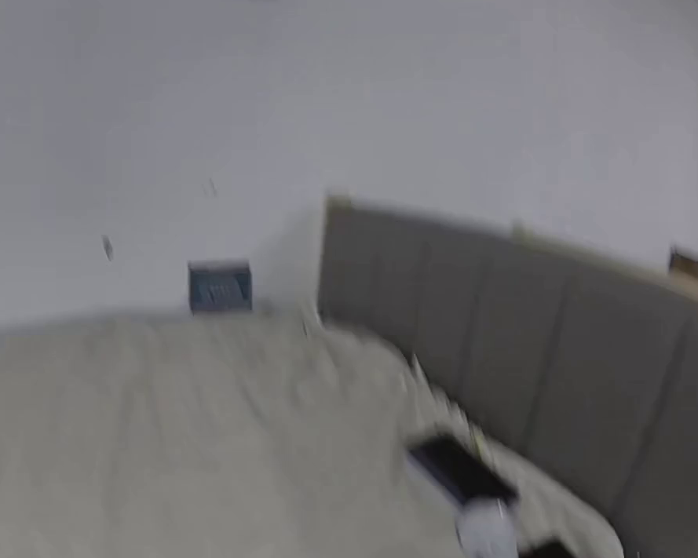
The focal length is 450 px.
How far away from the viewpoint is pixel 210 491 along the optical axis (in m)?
0.489

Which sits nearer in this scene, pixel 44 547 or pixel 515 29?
pixel 44 547

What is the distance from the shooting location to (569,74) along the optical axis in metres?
1.698

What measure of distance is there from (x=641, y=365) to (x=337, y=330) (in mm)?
826

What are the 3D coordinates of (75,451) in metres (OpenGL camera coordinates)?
(-0.385, -0.233, -0.513)

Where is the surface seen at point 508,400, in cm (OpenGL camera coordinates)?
(24.0, -16.6, -62.2)

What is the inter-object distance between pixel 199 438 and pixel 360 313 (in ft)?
1.829

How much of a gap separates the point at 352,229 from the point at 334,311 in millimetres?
229

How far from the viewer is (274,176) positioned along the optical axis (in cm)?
123.7

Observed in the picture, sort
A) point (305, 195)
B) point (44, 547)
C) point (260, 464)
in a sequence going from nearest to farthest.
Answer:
point (44, 547) < point (260, 464) < point (305, 195)

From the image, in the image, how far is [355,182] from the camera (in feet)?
4.432

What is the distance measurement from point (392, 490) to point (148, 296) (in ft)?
2.852

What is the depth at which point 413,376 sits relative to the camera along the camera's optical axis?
33.61 inches

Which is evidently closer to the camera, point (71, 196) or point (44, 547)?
point (44, 547)

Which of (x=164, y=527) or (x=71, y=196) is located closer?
(x=164, y=527)

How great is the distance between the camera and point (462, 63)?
1.463 m

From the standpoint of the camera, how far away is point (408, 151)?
4.646ft

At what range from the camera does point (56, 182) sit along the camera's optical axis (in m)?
0.973

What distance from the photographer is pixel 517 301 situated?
634 mm

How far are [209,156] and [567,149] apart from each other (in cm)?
142.6

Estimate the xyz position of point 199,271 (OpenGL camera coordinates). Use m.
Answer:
(-0.407, 0.028, -1.183)

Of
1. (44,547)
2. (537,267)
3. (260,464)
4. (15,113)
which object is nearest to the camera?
(44,547)

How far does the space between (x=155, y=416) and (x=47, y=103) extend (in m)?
0.873
